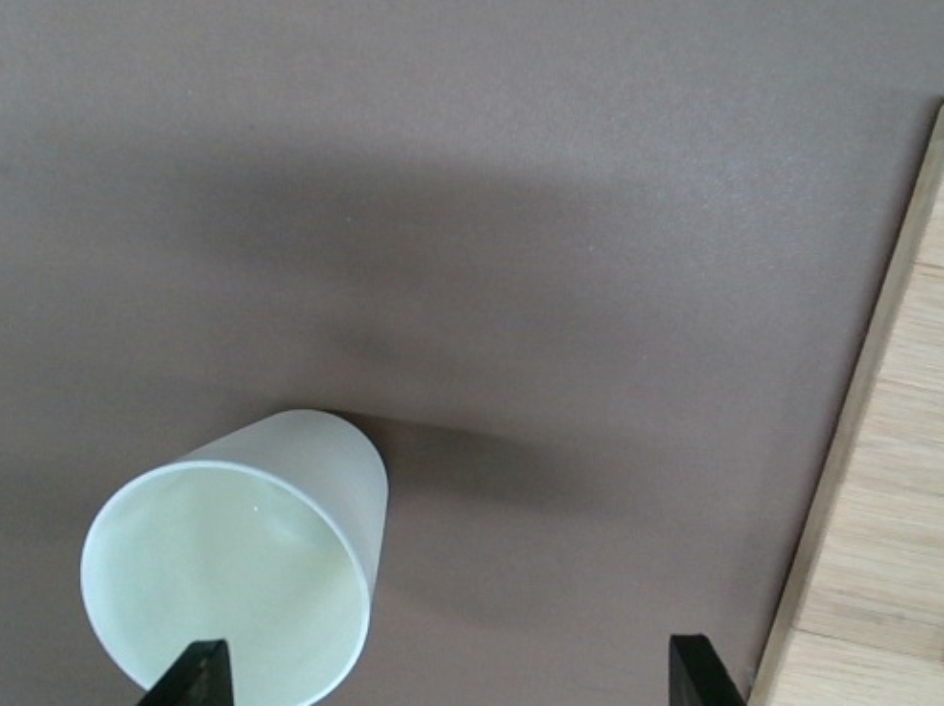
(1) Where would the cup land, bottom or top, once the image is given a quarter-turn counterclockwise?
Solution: Bottom
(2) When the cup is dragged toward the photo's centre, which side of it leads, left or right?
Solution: Right
